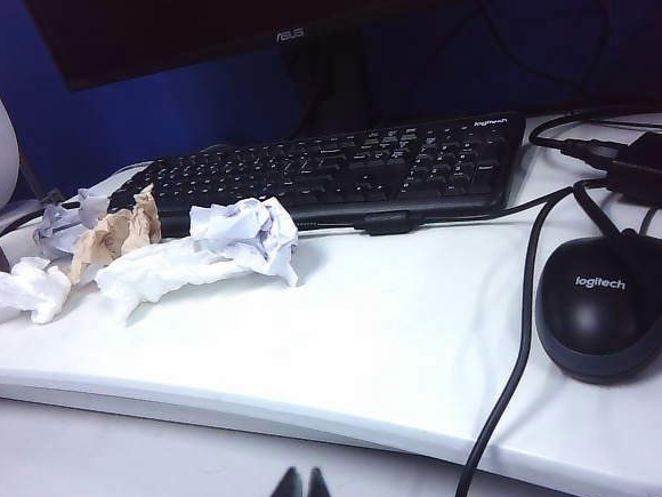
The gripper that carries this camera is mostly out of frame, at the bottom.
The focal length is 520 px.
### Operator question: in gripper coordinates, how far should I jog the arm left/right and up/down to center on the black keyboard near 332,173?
16 millimeters to the left, 85 millimeters down

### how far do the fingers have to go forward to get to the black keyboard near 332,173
381 millimeters

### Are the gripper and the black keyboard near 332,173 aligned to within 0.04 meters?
no

